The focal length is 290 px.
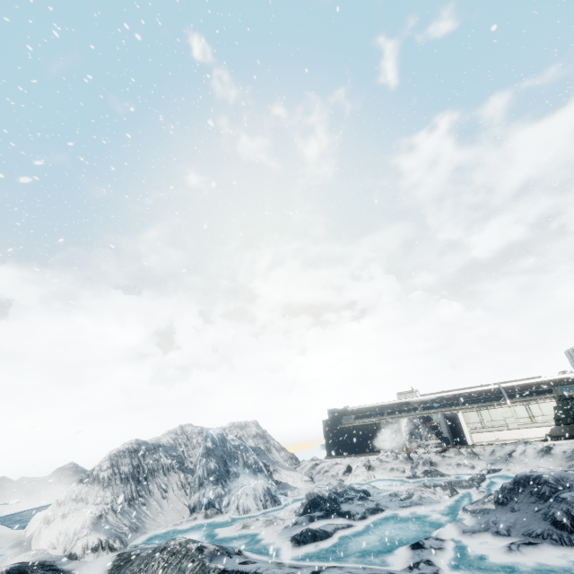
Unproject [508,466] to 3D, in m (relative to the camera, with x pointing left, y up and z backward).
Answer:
(-15.35, -12.48, -19.92)

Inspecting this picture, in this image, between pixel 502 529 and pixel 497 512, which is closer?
pixel 502 529

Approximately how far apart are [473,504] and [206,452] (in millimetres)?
18977

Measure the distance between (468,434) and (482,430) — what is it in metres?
1.26

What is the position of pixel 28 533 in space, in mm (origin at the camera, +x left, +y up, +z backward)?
(17341, -16499, -19234)

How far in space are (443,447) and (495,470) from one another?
601cm

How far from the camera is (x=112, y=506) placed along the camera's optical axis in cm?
1756

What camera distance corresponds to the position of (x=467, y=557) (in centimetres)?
995

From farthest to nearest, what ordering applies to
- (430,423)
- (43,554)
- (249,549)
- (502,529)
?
(430,423) > (43,554) > (249,549) > (502,529)

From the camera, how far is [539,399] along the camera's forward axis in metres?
24.1

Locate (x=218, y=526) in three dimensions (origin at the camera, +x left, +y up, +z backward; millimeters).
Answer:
(4057, -14132, -16969)

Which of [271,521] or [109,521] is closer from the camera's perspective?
[271,521]

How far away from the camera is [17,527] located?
24.2 metres

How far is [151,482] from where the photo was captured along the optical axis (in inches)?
822

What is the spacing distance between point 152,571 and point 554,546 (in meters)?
14.3

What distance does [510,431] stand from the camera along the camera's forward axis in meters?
24.1

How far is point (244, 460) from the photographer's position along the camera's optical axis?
24.8 metres

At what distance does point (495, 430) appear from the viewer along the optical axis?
24.7m

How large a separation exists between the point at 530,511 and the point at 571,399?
1750 centimetres

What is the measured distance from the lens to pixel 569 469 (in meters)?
17.1

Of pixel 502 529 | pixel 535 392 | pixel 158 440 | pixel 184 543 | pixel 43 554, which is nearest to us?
pixel 502 529

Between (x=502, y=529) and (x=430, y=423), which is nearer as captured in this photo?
(x=502, y=529)

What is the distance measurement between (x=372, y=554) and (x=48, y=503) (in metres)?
40.3
